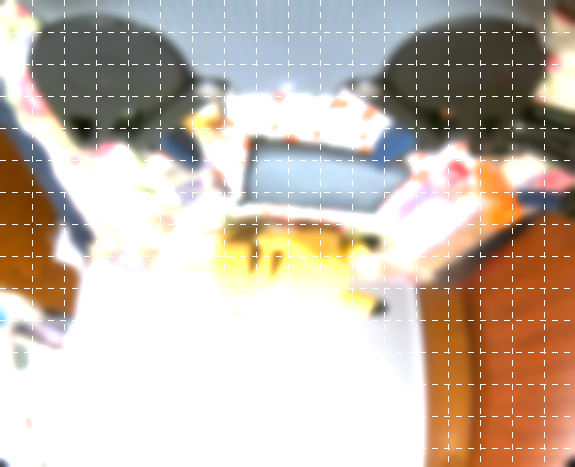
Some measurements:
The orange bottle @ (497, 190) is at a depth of 375 millimetres.
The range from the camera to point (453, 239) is 758 millimetres.
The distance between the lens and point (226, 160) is 475 millimetres.
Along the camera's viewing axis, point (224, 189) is 537 millimetres out.
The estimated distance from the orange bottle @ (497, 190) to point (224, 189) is 545 millimetres.
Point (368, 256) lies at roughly 968 millimetres from the camera.
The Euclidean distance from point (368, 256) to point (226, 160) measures 688 millimetres.
